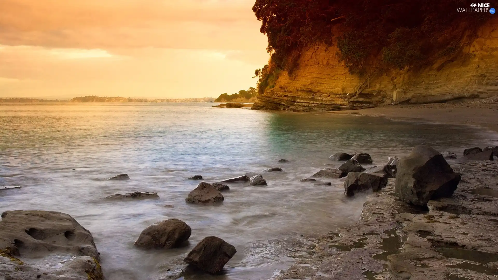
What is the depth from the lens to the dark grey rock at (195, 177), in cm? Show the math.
Edge pixels: (187, 178), (203, 178)
True size across the view ≈ 35.2 cm
Size in the image = 203 − 187 = 16 px
Focal length ≈ 350 px
Depth = focal length × true size ÷ size in the image = 350 × 35.2 ÷ 16 = 770.0 cm
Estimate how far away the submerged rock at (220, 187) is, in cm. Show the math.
Edge pixels: (212, 183), (228, 190)
True size across the view ≈ 32.4 cm
Size in the image = √((228 − 212)² + (190 − 183)²) = 17 px
Depth = focal length × true size ÷ size in the image = 350 × 32.4 ÷ 17 = 667.1 cm
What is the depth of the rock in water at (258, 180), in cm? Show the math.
Edge pixels: (248, 184), (267, 183)
True size across the view ≈ 38.0 cm
Size in the image = √((267 − 248)² + (184 − 183)²) = 19 px
Depth = focal length × true size ÷ size in the image = 350 × 38.0 ÷ 19 = 700.0 cm
